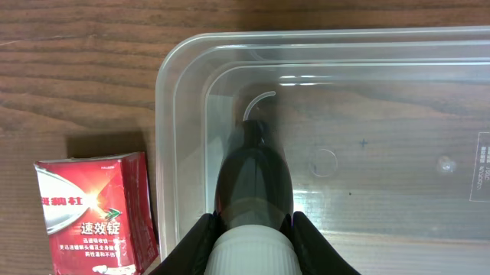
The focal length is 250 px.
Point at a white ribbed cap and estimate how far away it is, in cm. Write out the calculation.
Location: (253, 249)
Endpoints: (213, 250), (293, 250)
Apparent span = 293 - 213 = 80 px
Real span ≈ 2.4 cm
Depth = focal length * real span / apparent span = 250 * 2.4 / 80 = 7.5 cm
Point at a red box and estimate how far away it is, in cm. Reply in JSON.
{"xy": [94, 188], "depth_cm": 16.5}
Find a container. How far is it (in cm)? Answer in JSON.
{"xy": [375, 107], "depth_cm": 17.2}
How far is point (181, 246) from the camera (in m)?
0.067
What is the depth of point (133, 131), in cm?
19.4
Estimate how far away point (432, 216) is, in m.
0.178
